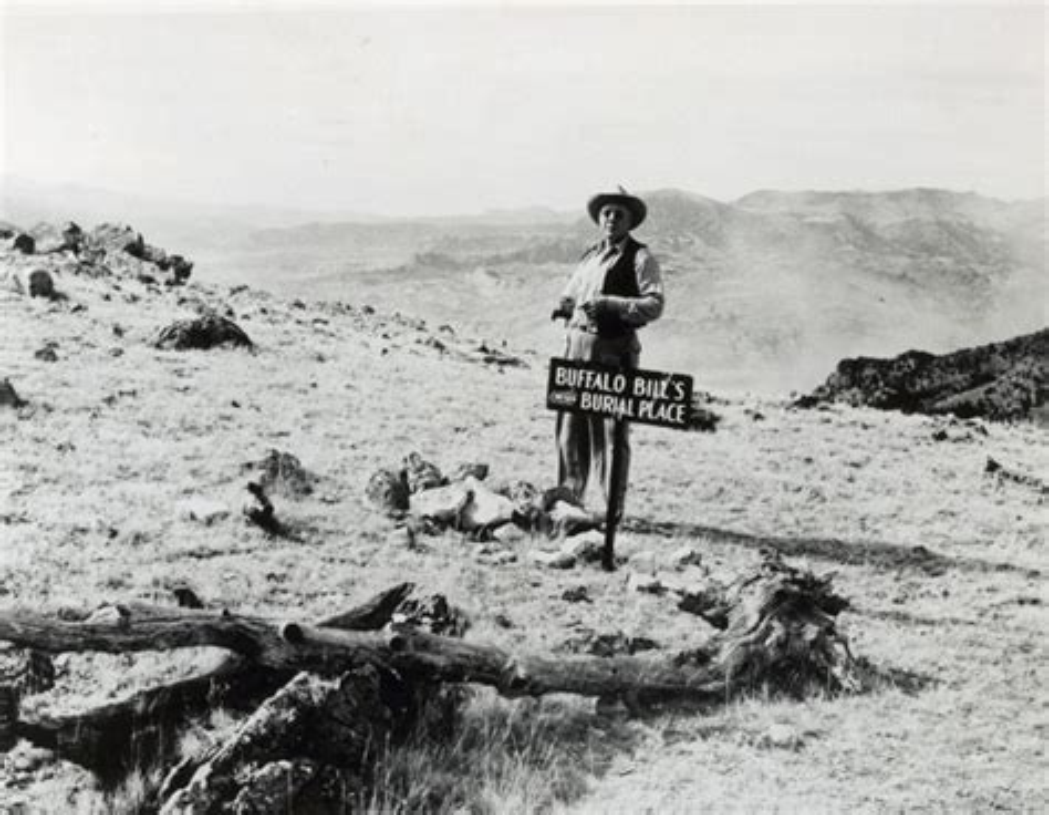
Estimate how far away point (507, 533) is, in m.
8.219
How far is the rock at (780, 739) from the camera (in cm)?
487.5
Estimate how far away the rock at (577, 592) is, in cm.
689.5
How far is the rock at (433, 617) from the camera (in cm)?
532.4
